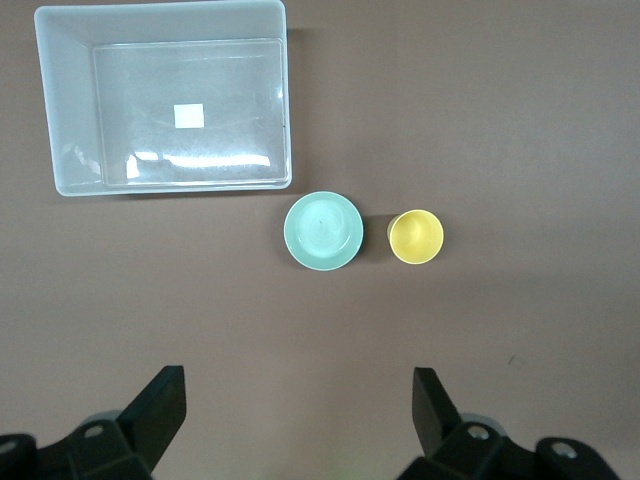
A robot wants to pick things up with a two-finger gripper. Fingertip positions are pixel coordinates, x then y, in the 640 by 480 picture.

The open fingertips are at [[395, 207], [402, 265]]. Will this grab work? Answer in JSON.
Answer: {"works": true}

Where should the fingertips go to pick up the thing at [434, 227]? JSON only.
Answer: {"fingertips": [[397, 261], [423, 208]]}

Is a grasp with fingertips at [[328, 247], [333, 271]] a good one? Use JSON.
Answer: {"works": true}

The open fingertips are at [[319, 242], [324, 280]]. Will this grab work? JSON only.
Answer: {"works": true}

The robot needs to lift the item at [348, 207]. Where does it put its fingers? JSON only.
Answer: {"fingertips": [[340, 229], [367, 227]]}

